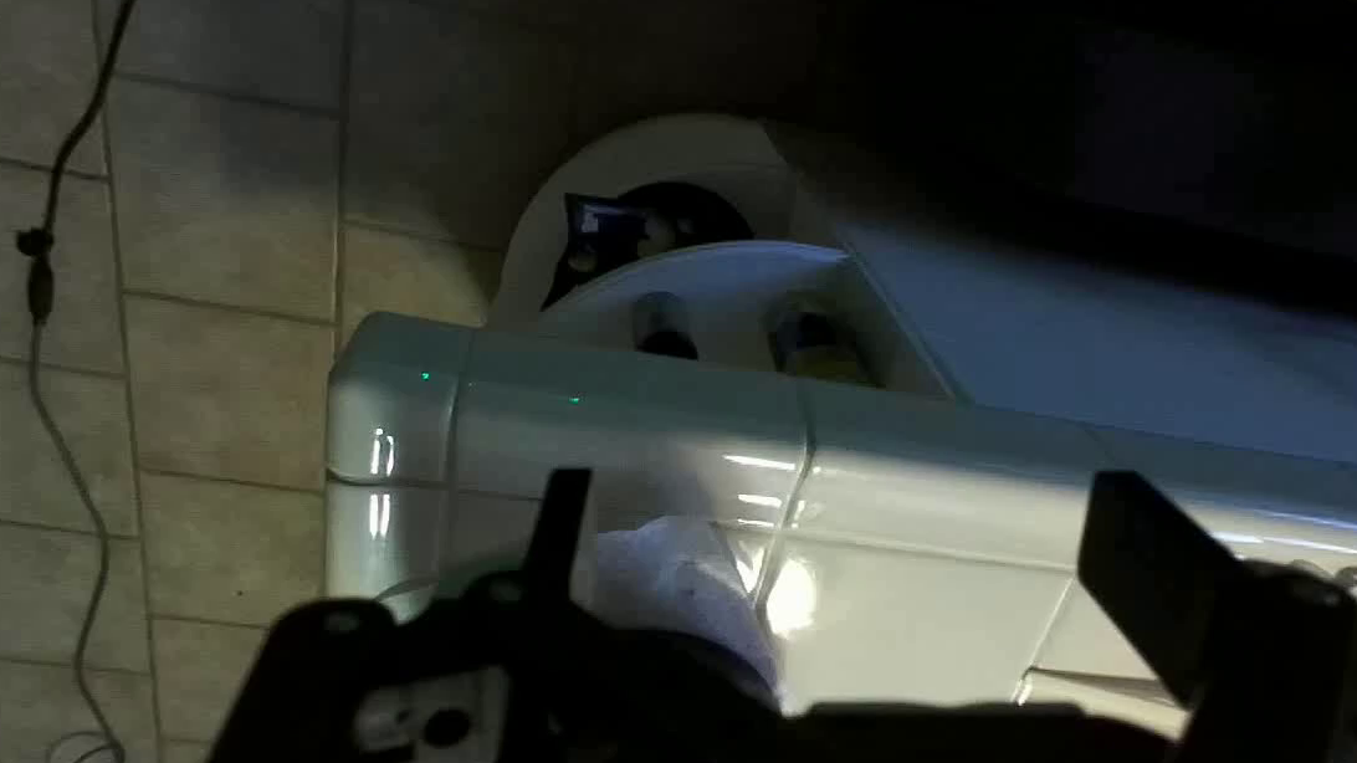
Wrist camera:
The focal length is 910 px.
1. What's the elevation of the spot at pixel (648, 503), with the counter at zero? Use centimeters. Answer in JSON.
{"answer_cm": 0.0}
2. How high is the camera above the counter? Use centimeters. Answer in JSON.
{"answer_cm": 32.7}
